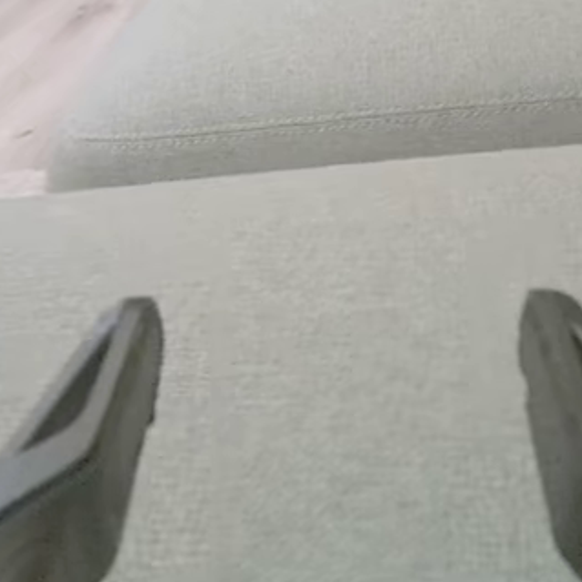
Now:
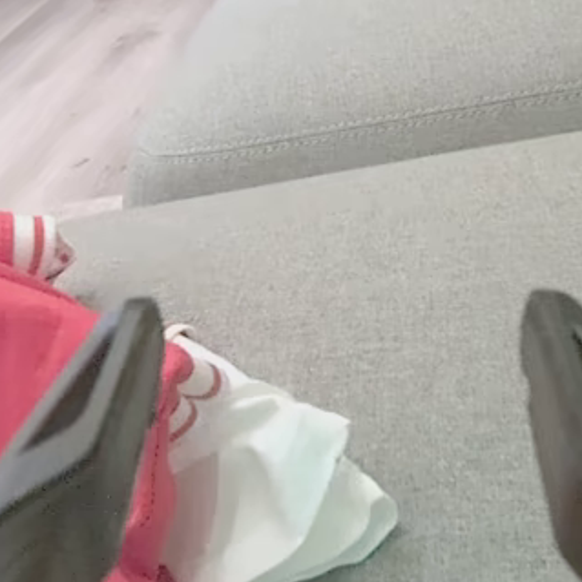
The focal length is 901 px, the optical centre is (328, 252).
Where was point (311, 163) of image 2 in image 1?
[237, 159]
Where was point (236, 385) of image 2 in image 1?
hidden
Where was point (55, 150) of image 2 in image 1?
out of view
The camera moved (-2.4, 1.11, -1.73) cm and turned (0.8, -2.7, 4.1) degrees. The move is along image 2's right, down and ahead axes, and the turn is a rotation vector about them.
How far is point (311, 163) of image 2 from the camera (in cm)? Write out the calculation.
Match in image 1: (237, 159)
Lens distortion: small
With the camera's turn undone = (237, 159) rotated by (-0.8, 2.7, -4.1) degrees = (274, 177)
Shift in x = 274 - 311 = -37 px
Pixels from centre = 274 - 328 = -54 px
Depth = (focal length * move right - pixels from centre * move ahead) / shift = (901 * (-2.4) - (-54) * (-1.73)) / (-37) = (-2162.4 - 93.42) / (-37) = -2255.82 / (-37) = 61.0 cm
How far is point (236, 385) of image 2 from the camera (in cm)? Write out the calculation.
Match in image 1: hidden, so can't triangulate
Depth by eye ≈ 24.2 cm
